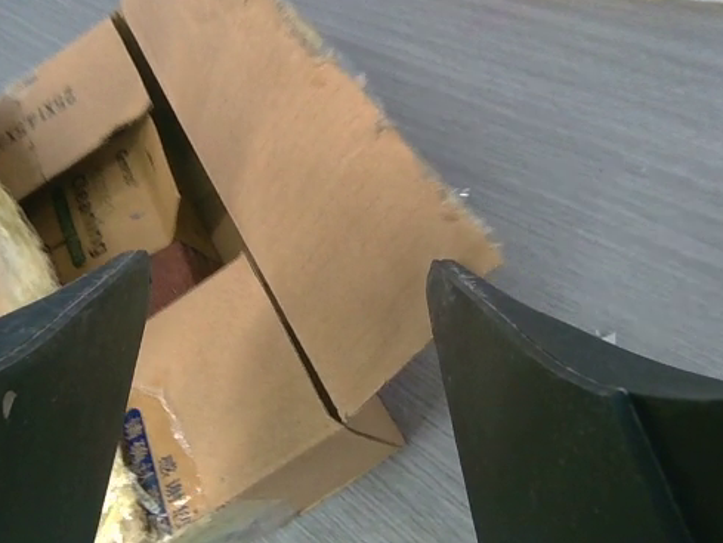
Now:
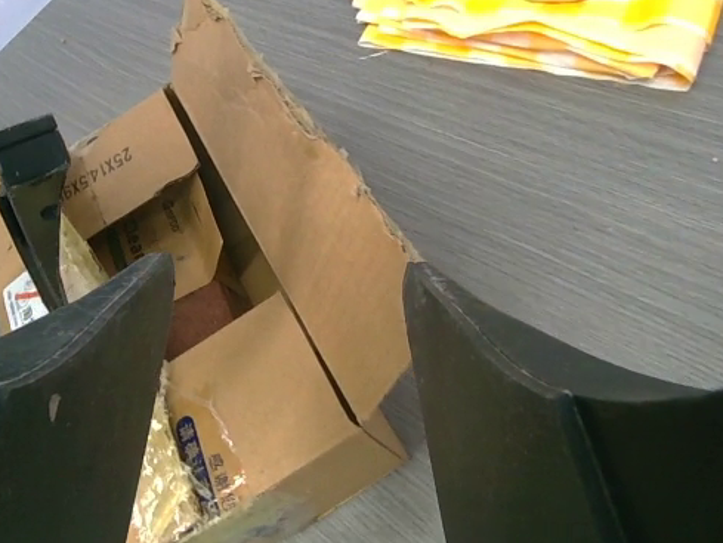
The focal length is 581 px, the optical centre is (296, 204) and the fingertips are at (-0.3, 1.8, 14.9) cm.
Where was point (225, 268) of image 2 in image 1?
[191, 226]
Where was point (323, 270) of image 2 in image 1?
[313, 226]
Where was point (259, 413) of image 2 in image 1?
[220, 406]
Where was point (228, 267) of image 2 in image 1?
[195, 224]
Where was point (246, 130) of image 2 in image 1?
[222, 58]
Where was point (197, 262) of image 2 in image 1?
[154, 221]
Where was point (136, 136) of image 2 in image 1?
[80, 74]
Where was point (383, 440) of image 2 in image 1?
[373, 432]
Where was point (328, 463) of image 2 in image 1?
[306, 463]
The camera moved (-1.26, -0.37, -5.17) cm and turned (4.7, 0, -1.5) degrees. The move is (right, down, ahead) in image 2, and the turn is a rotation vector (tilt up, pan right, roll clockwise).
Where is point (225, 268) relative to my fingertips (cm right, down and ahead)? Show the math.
Same point in image 1: (191, 226)
Lens distortion: small
Without the rotation = (191, 226) rotated by (-4.7, 0, 1.5) degrees = (189, 271)
Shift in x = 189 - 225 = -36 px
Pixels from centre = 189 - 296 = -107 px
Depth = (focal length · move right - pixels from centre · move ahead) / shift = (581 · (-1.26) - (-107) · (-5.17)) / (-36) = (-732.06 - 553.19) / (-36) = -1285.25 / (-36) = 35.7 cm
Right of the camera = (x - centre x) · depth / focal length = (225 - 296) · 35.7 / 581 = -4.4 cm
Down from the camera = (y - centre y) · depth / focal length = (268 - 204) · 35.7 / 581 = 3.9 cm
Offset = (right, down, depth) - fingertips = (-4.4, 3.9, 35.7) - (-0.3, 1.8, 14.9) = (-4.1, 2.1, 20.8) cm
Is that point where the fingertips would close? no
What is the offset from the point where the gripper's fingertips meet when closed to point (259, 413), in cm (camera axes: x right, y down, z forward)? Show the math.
Same point in image 1: (220, 406)
Lens distortion: small
Without the rotation = (220, 406) rotated by (-4.7, 0, 1.5) degrees = (211, 459)
Shift in x = 211 - 259 = -48 px
Pixels from centre = 211 - 296 = -85 px
Depth = (focal length · move right - pixels from centre · move ahead) / shift = (581 · (-1.26) - (-85) · (-5.17)) / (-48) = (-732.06 - 439.45) / (-48) = -1171.51 / (-48) = 24.4 cm
Right of the camera = (x - centre x) · depth / focal length = (259 - 296) · 24.4 / 581 = -1.6 cm
Down from the camera = (y - centre y) · depth / focal length = (413 - 204) · 24.4 / 581 = 8.8 cm
Offset = (right, down, depth) - fingertips = (-1.6, 8.8, 24.4) - (-0.3, 1.8, 14.9) = (-1.3, 7.0, 9.5) cm
Is that point where the fingertips would close? no
